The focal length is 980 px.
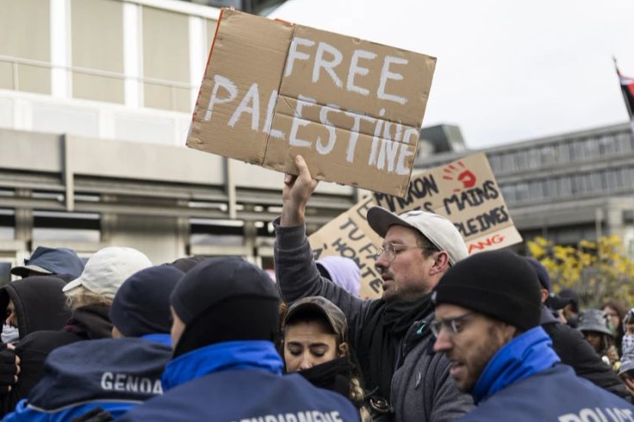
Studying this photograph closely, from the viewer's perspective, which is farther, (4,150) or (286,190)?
(4,150)

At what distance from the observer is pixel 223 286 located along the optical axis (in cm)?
266

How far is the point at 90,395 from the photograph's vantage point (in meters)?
2.91

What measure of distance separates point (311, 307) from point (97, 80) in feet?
59.2

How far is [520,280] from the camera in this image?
9.08 feet

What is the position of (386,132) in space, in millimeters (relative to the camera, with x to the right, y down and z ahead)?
(320, -362, 4528)

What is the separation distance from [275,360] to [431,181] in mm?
5284

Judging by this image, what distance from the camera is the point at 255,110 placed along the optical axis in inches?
171

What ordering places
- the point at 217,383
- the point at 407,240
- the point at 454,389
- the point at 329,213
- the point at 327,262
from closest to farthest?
the point at 217,383
the point at 454,389
the point at 407,240
the point at 327,262
the point at 329,213

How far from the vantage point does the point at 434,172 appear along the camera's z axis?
25.7ft

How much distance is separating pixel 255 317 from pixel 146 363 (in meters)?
0.52

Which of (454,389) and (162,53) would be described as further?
(162,53)

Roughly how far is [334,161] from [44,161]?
14.5m

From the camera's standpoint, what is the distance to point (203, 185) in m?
20.6

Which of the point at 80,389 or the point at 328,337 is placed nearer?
the point at 80,389

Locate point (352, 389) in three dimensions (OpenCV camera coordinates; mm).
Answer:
(139, 691, 3754)

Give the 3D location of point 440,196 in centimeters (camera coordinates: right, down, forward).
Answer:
(99, -12, 785)

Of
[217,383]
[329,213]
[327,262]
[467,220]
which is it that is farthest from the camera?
[329,213]

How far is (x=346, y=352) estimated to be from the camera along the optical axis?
4160mm

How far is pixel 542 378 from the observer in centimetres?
265

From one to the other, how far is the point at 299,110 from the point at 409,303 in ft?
3.29

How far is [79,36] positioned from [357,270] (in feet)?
53.9

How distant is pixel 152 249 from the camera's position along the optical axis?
2125 cm
